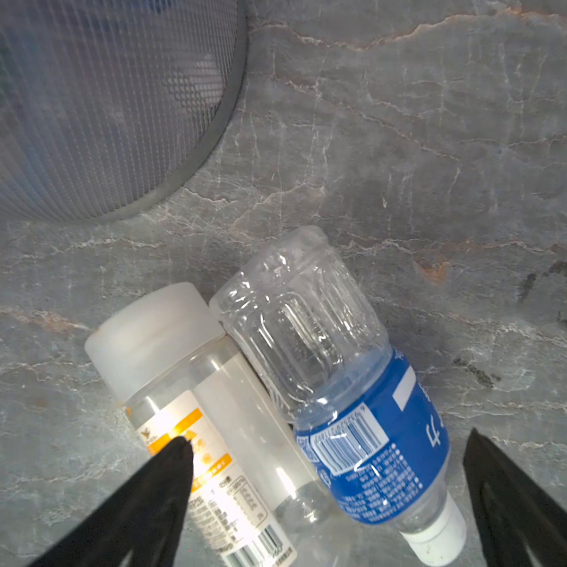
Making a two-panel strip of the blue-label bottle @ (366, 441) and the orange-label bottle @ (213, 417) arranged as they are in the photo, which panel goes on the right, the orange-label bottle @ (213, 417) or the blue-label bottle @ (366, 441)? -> the blue-label bottle
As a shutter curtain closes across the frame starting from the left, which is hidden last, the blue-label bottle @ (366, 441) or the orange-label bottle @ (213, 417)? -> the blue-label bottle
